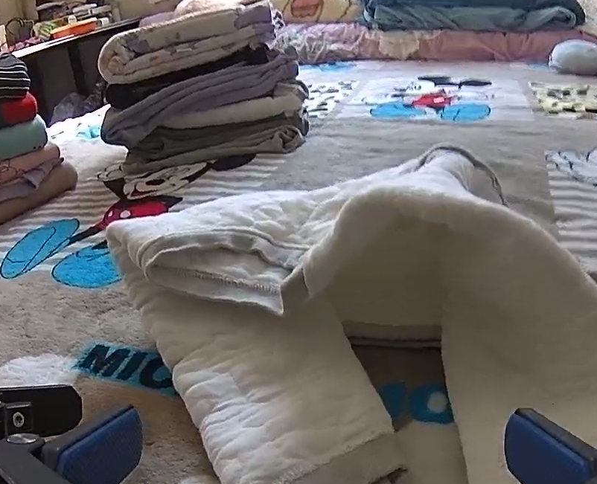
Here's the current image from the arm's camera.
Seen from the camera, of the point at [333, 75] and the point at [505, 320] the further one is the point at [333, 75].
The distance between the lens and the point at [500, 213] is 22.7 centimetres.
The point at [269, 373] appears at a camera distance of 29.8 centimetres.
In camera coordinates, the point at [328, 479] has a depth of 23.3 centimetres.
